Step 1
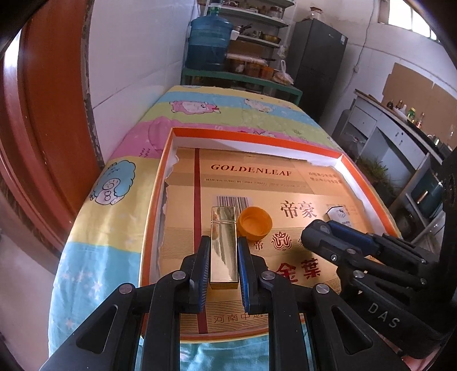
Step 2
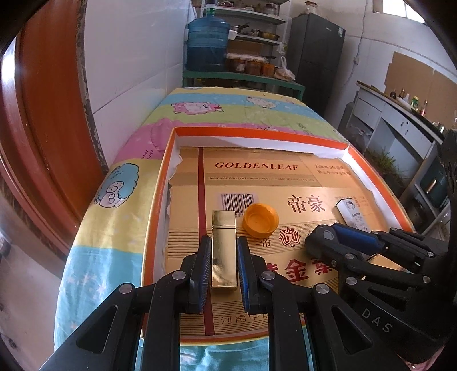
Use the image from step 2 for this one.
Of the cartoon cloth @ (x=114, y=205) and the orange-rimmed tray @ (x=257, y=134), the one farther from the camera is the orange-rimmed tray.
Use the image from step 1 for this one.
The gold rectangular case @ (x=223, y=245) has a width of 0.7 inches.
